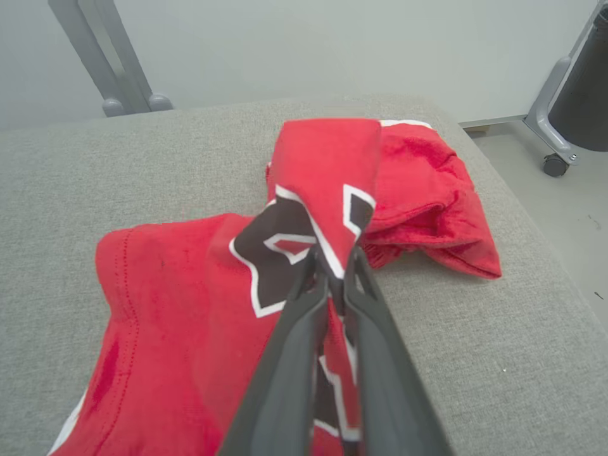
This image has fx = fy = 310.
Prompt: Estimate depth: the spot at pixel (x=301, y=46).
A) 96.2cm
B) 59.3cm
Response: B) 59.3cm

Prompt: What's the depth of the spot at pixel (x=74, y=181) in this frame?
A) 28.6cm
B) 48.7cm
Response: A) 28.6cm

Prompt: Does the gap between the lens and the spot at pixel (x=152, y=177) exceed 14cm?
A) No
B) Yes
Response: B) Yes

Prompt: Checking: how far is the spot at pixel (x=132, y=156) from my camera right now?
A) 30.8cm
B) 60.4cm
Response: A) 30.8cm

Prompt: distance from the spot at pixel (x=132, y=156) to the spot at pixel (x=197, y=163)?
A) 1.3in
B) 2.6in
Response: B) 2.6in

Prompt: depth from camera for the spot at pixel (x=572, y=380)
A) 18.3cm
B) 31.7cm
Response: A) 18.3cm

